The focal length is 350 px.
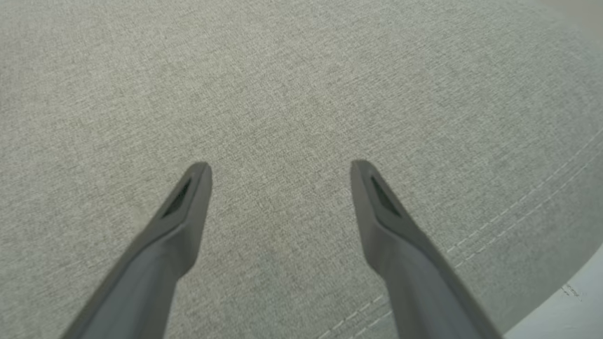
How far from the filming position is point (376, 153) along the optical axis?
0.17 metres

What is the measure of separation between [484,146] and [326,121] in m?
0.08

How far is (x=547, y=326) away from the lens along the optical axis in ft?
1.61

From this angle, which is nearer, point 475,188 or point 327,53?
point 475,188

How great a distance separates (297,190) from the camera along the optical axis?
160 mm

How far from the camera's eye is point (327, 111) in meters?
0.18

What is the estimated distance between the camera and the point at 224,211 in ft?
0.51

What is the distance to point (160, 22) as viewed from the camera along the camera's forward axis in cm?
22.5

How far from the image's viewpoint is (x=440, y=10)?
227 millimetres

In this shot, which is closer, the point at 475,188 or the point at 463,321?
the point at 463,321

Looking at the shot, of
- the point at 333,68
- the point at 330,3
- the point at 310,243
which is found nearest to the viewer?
the point at 310,243

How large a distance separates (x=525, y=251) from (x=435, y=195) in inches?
1.97

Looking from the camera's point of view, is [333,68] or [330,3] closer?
[333,68]

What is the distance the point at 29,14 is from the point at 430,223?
1.060 ft

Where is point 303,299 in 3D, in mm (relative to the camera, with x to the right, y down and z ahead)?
(0, 51, 141)

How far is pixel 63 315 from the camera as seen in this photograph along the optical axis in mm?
133

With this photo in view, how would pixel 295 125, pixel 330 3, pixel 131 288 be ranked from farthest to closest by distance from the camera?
1. pixel 330 3
2. pixel 295 125
3. pixel 131 288

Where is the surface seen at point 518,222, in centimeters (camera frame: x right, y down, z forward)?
(9.8, 2.4, 16.7)

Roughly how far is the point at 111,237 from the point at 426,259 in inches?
5.15

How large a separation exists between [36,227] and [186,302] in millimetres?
80

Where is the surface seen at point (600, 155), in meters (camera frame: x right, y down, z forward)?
(0.153, -0.007, 0.187)

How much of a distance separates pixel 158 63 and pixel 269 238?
0.429ft

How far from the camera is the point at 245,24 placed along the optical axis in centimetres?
22.0
